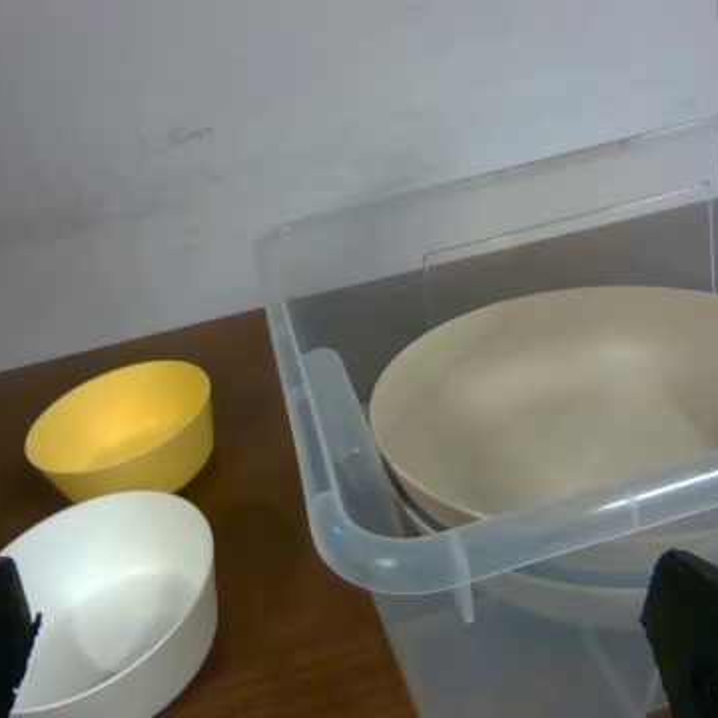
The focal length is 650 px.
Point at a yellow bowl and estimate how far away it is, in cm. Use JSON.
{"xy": [124, 431], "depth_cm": 44.8}
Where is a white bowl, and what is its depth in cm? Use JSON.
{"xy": [114, 561], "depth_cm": 33.9}
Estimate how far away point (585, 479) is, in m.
0.314
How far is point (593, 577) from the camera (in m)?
0.181
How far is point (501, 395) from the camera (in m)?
0.364
